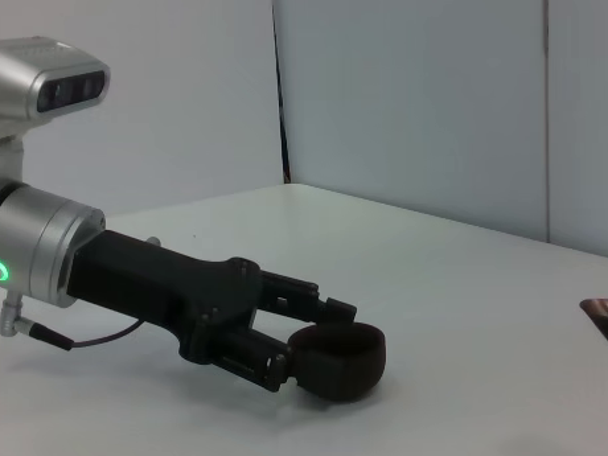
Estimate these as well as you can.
Question: How far would I have to move to get from the point at 271,187 to the teacup at 340,362 in a straight line? (Unit: mm) Leave out the unit.
Answer: 575

Question: What's the z-distance of the teacup at 340,362 from the camera? (Unit: mm) Leave out the unit.
Answer: 401

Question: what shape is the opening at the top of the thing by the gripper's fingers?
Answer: it's round, looking like an oval from this angle.

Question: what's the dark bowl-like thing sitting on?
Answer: on the white tabletop

Question: How much extra depth does the point at 298,213 have over the point at 574,163? (Unit: mm) Leave out the unit.
Answer: 198

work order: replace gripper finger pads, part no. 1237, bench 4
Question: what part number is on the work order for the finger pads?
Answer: the part number is 1237.

Question: between the point at 220,428 and the point at 271,187 which is further from camera
Answer: point at 271,187

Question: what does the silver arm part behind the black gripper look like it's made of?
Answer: it looks like it's made of metal.

